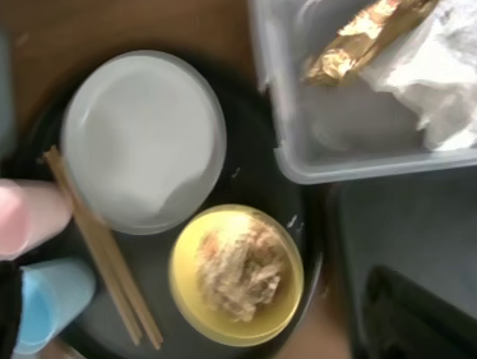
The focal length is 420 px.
### If a robot asked for the leftmost of the pink cup and the gold wrapper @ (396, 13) picked the pink cup, did it make a mistake?
no

### Which way would a fan aimed from the pink cup at the gold wrapper push the air, right or left as seen by the camera?
right

